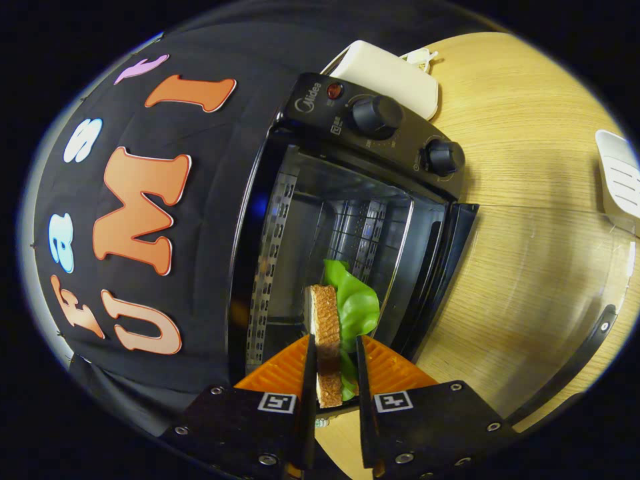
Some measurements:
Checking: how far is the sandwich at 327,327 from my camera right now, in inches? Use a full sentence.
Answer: The sandwich at 327,327 sits 5.1 in from the camera.
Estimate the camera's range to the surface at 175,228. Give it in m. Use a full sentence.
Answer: Looking through the camera, the surface at 175,228 is about 0.472 m away.
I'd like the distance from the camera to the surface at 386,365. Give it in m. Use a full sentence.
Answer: The estimated depth of the surface at 386,365 from the camera is 0.089 m.
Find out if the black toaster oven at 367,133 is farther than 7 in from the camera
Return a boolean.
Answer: false
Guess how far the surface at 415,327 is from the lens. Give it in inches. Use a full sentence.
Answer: From the viewpoint of this photo, the surface at 415,327 is 7.1 in away.
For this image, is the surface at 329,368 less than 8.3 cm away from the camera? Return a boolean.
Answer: false
